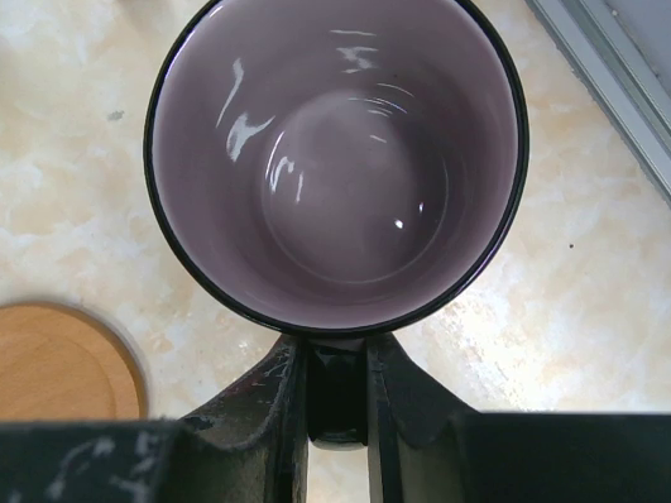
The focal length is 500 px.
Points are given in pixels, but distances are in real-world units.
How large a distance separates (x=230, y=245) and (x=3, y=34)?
0.16 m

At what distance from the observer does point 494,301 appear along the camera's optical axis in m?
0.21

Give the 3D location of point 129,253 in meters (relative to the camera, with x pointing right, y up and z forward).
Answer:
(-0.086, -0.001, 0.209)

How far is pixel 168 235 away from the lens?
4.65 inches

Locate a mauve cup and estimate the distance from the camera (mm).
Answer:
(338, 147), 157 mm

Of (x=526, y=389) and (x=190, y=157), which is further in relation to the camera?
(x=526, y=389)

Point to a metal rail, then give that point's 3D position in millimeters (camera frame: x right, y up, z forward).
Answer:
(660, 147), at (141, 45, 209)

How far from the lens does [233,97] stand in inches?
5.40

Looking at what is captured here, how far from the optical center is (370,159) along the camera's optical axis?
0.516 ft

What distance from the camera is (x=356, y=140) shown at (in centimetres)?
15.6

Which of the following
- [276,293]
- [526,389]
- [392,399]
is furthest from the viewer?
[526,389]

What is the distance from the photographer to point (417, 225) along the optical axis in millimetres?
156

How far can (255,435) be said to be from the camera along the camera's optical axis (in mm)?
69

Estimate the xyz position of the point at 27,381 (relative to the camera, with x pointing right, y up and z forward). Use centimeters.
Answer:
(-12.5, -5.3, 20.3)

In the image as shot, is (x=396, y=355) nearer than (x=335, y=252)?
Yes

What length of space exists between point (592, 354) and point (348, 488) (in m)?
0.12

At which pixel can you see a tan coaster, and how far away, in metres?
[34,364], 0.203 metres

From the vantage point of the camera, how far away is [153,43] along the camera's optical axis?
0.21m

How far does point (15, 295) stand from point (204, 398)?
0.09 m

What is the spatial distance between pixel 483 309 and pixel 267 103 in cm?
12.3
